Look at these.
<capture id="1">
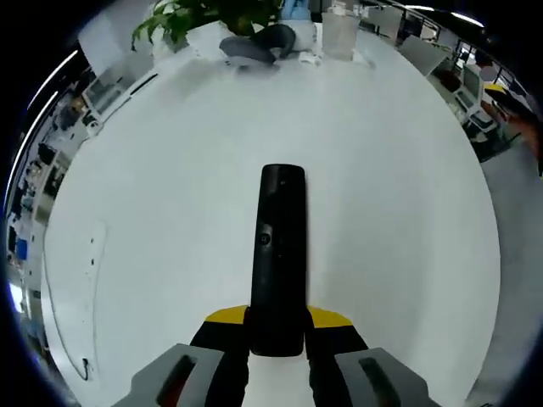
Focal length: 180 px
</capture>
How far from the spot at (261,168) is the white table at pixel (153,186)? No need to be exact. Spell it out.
Five inches
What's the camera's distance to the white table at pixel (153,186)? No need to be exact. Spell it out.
Seven inches
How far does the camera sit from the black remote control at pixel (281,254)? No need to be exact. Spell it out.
Five inches
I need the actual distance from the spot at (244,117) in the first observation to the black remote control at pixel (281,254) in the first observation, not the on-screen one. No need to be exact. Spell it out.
Seven inches
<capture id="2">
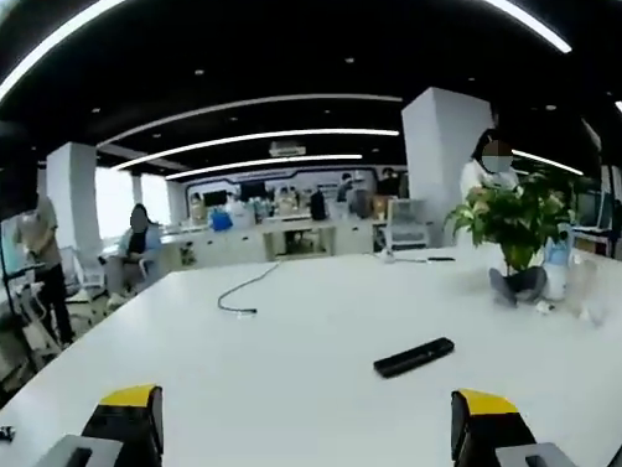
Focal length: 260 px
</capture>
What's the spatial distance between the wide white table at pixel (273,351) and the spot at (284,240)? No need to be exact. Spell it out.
One hundred forty-three inches
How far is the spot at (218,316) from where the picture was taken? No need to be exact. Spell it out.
Twenty-four inches
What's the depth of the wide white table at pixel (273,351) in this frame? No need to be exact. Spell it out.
Seventeen inches
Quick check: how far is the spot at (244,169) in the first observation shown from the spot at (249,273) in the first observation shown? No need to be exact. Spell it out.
Four inches
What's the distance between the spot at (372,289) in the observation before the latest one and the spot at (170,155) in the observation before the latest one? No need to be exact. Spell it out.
Ten inches
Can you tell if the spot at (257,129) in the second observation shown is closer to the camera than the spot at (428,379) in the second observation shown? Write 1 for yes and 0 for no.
0
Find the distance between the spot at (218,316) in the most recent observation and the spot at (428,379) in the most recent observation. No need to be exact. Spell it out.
Twenty inches
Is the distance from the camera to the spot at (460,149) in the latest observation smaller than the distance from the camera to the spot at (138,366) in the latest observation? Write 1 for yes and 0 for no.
0
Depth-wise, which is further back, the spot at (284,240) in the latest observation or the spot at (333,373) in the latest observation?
The spot at (284,240) in the latest observation
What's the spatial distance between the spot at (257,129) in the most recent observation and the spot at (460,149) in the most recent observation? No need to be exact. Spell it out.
One hundred thirty-three inches
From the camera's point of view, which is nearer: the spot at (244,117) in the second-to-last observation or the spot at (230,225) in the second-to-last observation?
The spot at (230,225) in the second-to-last observation
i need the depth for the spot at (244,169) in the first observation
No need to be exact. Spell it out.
Seven inches
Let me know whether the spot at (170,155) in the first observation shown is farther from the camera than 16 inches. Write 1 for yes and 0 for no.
0
